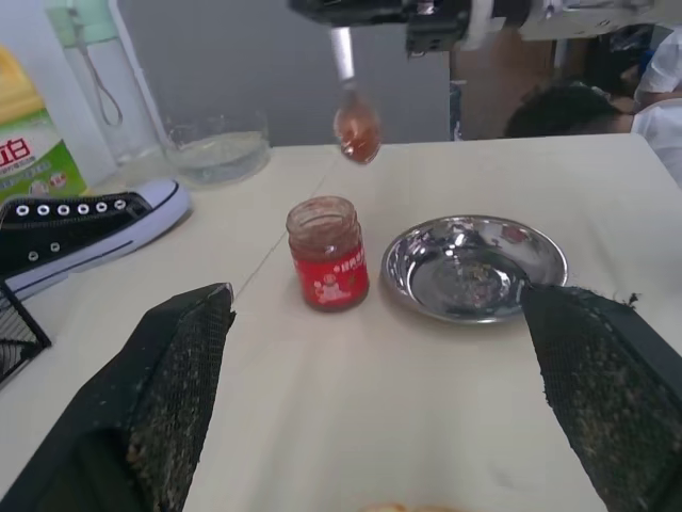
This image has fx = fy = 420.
The z-distance from the camera to the point at (194,317) is 0.078m.
The distance between the camera and the point at (248,477) comes out to 0.241m.
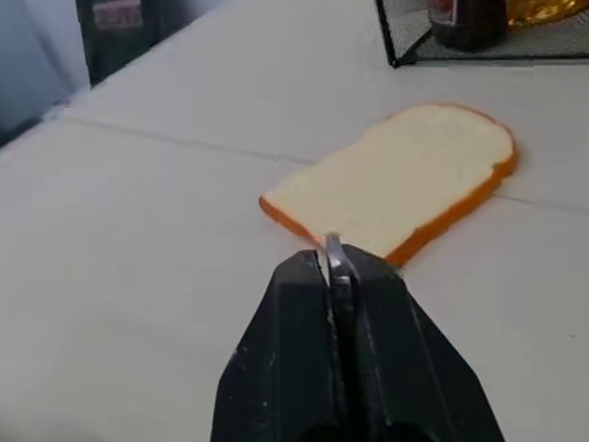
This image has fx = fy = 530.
The z-distance from the camera to the point at (517,66) is 0.393m.
The distance between the camera and the point at (246,190) comes out to 0.381m.
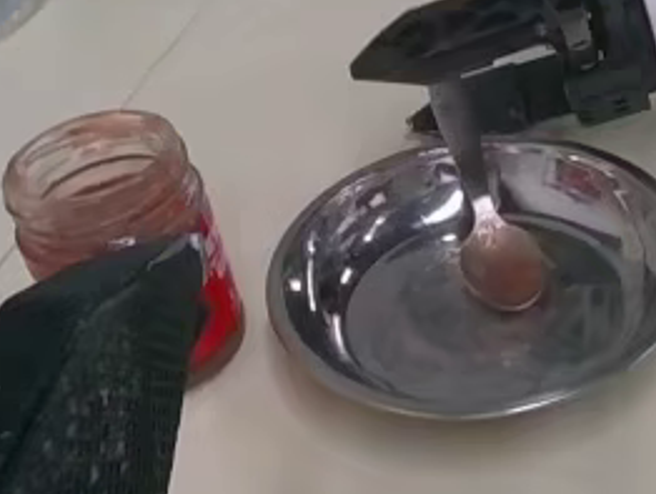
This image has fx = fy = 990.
The z-distance from the camera to the point at (471,322) is 0.322m.
The distance between the camera and the point at (466,372) comes out to 0.304m.
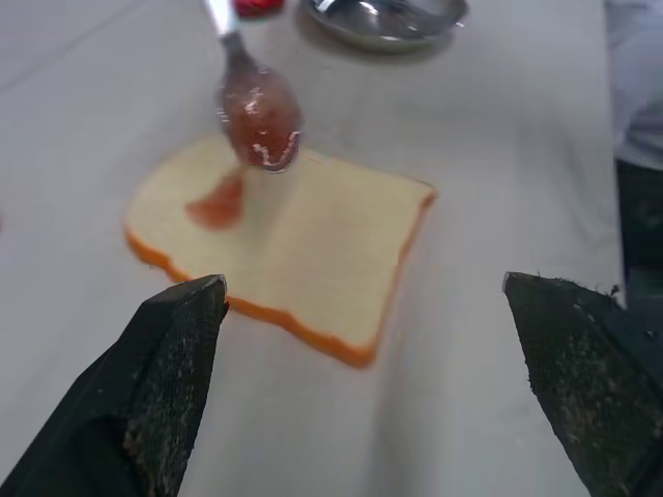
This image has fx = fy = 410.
The z-distance from the camera to the point at (322,291) is 0.183m.
The distance between the camera and the point at (368,316) comes out to 0.177m.
